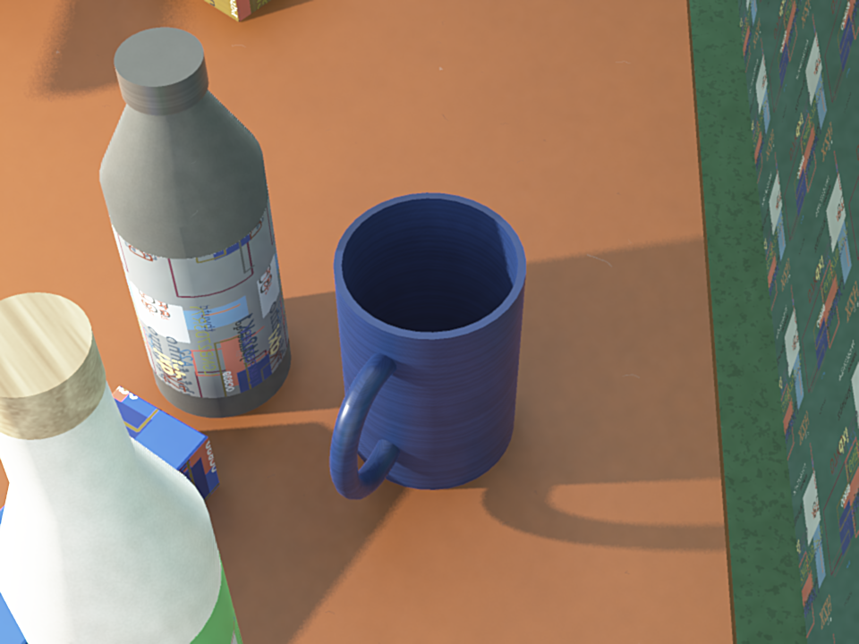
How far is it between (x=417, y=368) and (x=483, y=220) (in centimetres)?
6.6

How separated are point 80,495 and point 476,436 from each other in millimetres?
222

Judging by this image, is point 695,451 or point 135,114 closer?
point 135,114

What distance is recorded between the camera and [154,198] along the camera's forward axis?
1.564 ft

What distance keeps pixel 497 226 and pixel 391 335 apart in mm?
65

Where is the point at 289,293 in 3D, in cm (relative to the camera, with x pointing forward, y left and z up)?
(61.7, 6.3, 1.3)

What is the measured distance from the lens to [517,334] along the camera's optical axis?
1.669 feet

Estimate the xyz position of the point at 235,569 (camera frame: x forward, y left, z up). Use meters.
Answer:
(0.531, 0.076, -0.096)

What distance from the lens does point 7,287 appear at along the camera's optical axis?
0.620m

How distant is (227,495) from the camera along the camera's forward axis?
55.2 cm

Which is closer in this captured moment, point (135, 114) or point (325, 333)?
point (135, 114)

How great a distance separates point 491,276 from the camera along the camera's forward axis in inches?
21.04

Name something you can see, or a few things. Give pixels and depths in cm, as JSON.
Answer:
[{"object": "mug", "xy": [423, 376], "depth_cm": 49.1}]

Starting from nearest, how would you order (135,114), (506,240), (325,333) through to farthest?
(135,114), (506,240), (325,333)

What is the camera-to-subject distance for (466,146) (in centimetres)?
67.5

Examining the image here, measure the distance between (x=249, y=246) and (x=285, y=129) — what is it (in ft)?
0.622

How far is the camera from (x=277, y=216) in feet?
2.120

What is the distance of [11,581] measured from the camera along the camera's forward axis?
36.5cm
